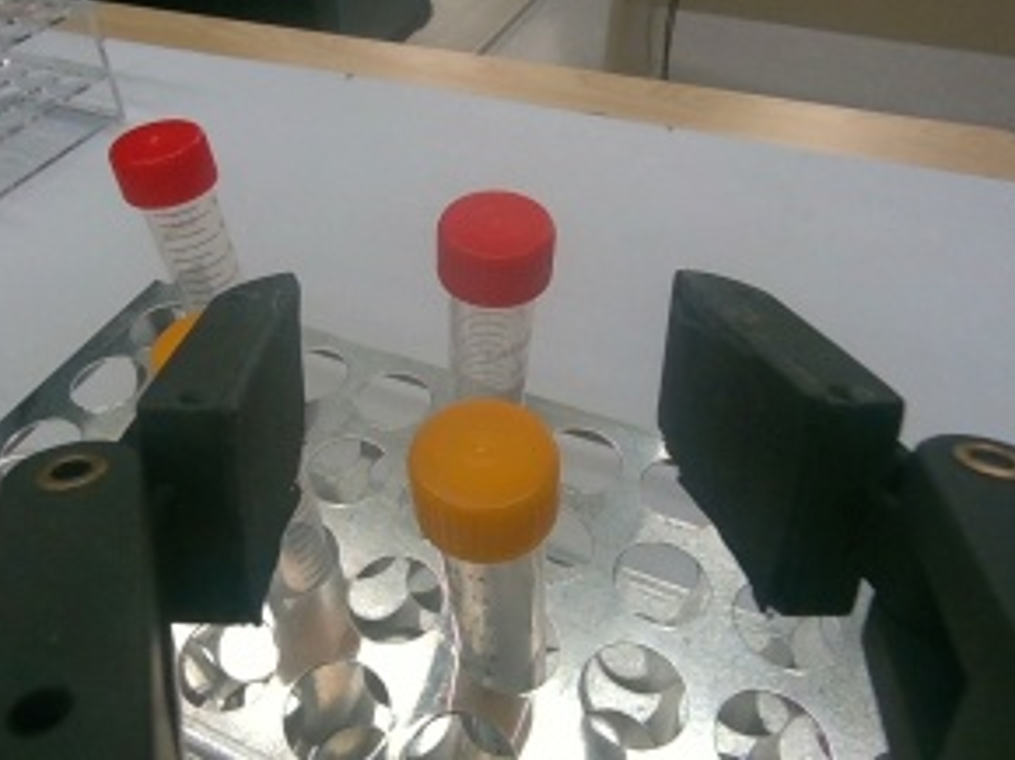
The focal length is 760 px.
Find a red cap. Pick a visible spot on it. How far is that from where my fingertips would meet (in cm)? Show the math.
Where the fingertips would meet: at (490, 384), depth ≈ 11.2 cm
Red cap: at (495, 232), depth ≈ 13.2 cm
Forward = object depth - fingertip depth = 13.2 - 11.2 = 2.0 cm
Right of the fingertips ≈ 0.2 cm
Down from the fingertips ≈ -2.5 cm
Distance = √(forward² + right² + down²) = √(2.0² + 0.2² + (-2.5)²) = 3.2 cm
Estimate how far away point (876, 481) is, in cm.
7.5
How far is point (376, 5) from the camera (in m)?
1.857
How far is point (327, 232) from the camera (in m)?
0.364
